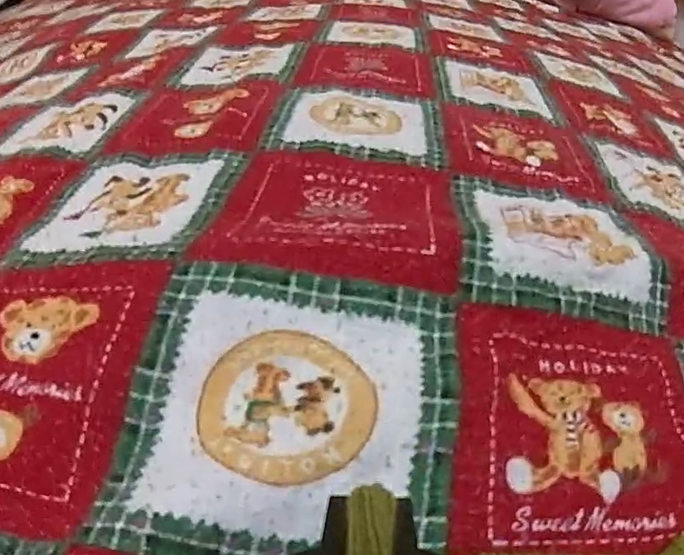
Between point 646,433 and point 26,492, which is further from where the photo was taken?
point 646,433

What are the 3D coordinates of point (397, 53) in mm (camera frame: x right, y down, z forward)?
(41, -181, 375)

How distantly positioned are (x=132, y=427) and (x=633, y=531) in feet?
0.466

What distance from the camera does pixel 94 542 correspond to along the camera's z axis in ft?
0.325

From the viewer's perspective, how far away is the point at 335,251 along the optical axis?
17.4 cm

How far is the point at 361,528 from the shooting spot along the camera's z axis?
98 mm

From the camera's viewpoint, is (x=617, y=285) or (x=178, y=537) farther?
(x=617, y=285)

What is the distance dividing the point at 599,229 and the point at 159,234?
183mm

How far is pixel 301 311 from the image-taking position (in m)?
0.156

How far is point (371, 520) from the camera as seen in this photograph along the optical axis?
10.0 cm

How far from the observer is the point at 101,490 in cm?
11.0

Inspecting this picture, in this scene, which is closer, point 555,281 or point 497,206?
point 555,281

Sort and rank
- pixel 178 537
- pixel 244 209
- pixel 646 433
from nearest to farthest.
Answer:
1. pixel 178 537
2. pixel 646 433
3. pixel 244 209

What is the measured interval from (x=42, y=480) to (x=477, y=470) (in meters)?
0.118

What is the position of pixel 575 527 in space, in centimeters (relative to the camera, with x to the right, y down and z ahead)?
(6.2, 6.4, 11.1)

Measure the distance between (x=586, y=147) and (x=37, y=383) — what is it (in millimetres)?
310

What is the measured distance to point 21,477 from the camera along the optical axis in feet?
0.362

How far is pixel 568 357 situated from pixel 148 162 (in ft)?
0.669

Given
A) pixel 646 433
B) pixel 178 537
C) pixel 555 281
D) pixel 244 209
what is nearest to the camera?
pixel 178 537

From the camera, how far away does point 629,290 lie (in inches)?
6.93

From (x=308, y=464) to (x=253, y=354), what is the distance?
0.038 m

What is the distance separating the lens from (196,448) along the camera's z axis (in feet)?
0.397

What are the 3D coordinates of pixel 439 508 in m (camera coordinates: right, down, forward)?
(0.024, 0.057, 0.115)
